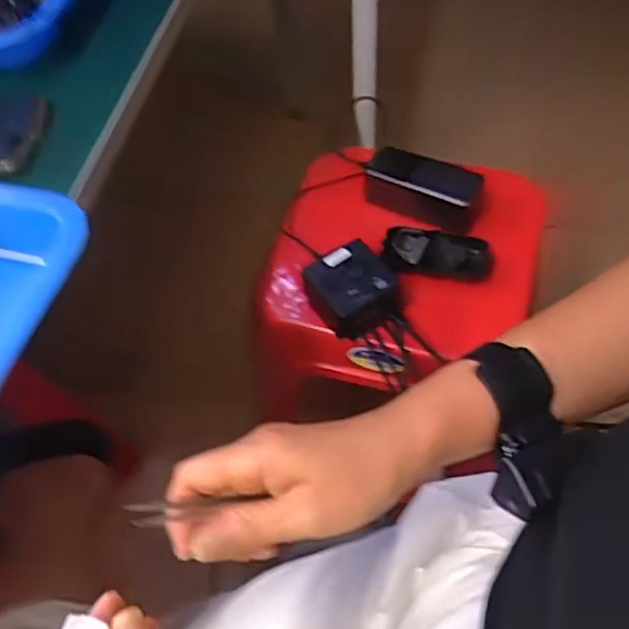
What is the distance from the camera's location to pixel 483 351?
0.364m

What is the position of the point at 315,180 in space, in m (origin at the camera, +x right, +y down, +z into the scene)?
(0.002, -0.156, 0.759)

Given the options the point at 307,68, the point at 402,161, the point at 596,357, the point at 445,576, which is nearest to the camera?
the point at 596,357

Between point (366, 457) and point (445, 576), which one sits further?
point (445, 576)

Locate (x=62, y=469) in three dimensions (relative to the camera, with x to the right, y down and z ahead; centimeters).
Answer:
(-25.3, 15.6, 64.6)

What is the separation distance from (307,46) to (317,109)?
6.92 inches

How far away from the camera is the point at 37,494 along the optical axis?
0.608 m

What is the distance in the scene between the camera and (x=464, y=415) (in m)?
0.339

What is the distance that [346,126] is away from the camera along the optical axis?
1515mm

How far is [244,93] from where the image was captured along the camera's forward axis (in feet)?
4.562

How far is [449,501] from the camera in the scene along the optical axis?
1.501ft

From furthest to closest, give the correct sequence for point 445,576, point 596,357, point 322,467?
point 445,576 → point 596,357 → point 322,467

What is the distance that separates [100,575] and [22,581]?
66 mm

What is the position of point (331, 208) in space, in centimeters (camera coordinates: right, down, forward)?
(2.2, -12.8, 77.6)

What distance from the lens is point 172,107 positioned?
1400 millimetres

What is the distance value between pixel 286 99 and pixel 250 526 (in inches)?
49.55

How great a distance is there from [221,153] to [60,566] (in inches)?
44.31

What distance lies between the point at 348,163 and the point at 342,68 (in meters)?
0.741

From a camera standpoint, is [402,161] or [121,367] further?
[121,367]

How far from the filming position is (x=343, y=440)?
32.5 cm

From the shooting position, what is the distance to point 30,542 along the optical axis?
0.583 metres

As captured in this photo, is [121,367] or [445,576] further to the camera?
[121,367]

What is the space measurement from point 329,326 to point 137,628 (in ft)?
1.404
